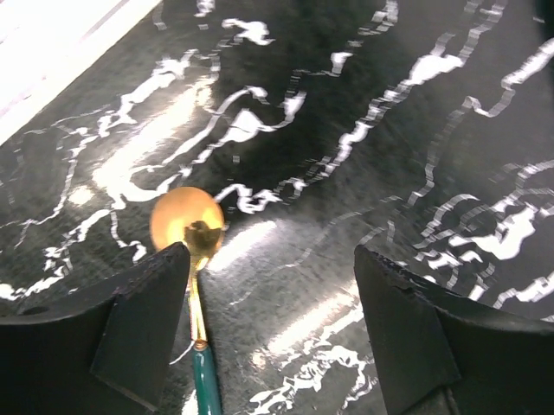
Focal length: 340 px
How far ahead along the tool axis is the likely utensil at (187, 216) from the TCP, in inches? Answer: The approach-axis offset between the TCP and the likely utensil at (187, 216) is 1.5 in.
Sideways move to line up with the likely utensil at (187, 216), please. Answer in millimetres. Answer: Taken left-right from the claw, the likely utensil at (187, 216) is located 50 mm left.
